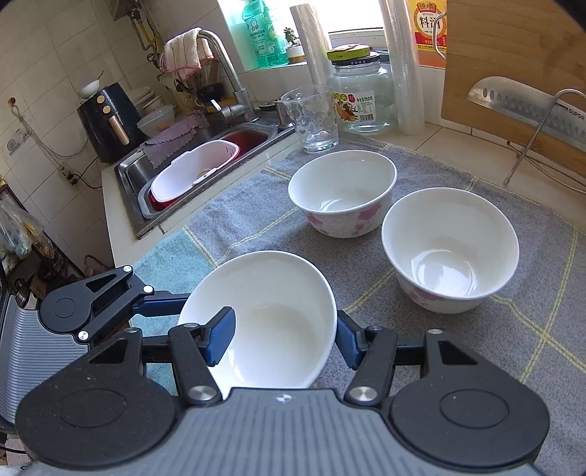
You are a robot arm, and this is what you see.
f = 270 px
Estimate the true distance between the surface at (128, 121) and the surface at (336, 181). 977 mm
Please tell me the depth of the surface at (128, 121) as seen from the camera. 868 mm
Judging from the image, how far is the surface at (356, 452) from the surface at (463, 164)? 379 mm
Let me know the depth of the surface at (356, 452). 39 mm
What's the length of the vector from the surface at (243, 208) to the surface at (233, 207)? 17 mm
